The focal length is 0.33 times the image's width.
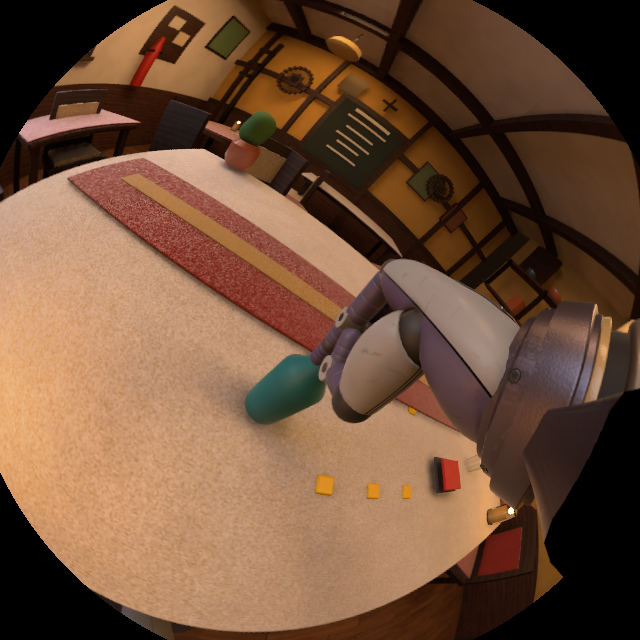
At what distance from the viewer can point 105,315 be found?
218 millimetres

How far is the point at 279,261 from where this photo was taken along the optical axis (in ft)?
1.979

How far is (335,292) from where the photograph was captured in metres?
0.705

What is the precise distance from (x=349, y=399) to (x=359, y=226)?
4064 millimetres

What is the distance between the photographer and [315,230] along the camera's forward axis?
3.311ft

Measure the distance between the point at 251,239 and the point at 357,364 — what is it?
0.596 meters

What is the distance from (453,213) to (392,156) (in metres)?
1.551

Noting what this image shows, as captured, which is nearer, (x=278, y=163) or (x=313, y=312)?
(x=313, y=312)

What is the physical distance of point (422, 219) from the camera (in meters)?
3.429

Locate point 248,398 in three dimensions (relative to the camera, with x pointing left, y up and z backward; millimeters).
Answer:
(105, -115, -288)

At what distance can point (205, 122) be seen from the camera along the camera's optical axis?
0.894 meters

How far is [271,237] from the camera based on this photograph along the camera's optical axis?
2.169 ft

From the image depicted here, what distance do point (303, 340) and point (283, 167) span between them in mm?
1926

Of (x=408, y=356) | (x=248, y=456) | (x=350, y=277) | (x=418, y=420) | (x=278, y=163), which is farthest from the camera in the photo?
(x=278, y=163)

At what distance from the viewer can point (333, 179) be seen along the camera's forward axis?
317.0 centimetres

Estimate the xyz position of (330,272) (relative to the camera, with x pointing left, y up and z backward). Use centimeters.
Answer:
(-4.0, 18.3, -80.7)

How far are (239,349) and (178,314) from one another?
0.130 m

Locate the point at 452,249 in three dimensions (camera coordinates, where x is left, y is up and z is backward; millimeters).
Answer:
(-2746, 1461, -3675)

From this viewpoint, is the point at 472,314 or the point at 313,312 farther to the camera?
the point at 313,312

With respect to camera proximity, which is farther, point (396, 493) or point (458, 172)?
point (458, 172)

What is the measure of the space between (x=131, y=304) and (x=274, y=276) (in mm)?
352

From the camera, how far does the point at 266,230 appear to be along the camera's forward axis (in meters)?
0.696

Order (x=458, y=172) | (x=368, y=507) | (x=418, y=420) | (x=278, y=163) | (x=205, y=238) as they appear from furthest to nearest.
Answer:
(x=458, y=172)
(x=278, y=163)
(x=418, y=420)
(x=205, y=238)
(x=368, y=507)
